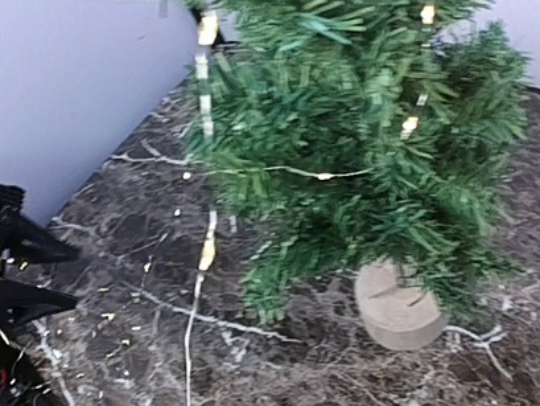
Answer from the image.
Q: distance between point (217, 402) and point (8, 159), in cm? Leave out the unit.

57.4

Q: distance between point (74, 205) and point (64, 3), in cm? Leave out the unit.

37.6

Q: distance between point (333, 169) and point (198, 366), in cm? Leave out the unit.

34.4

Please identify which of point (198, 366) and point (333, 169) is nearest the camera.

point (333, 169)

